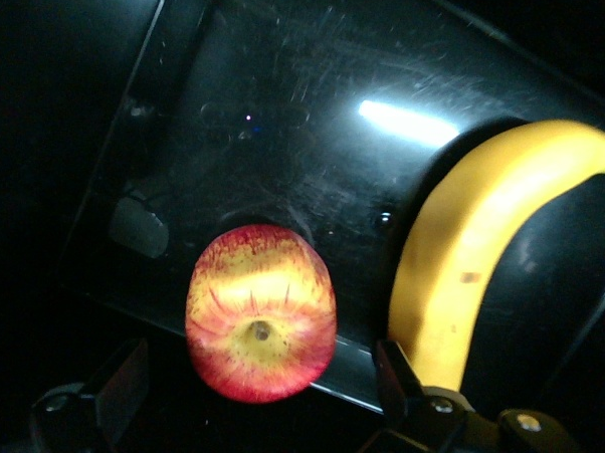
Would 'it's to the right of the banana' be a correct hint for locating the apple in this photo? Answer in JSON.
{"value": "no"}
Were the apple swapped with the banana, would the apple move toward the left side of the frame? Answer in JSON.
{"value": "no"}
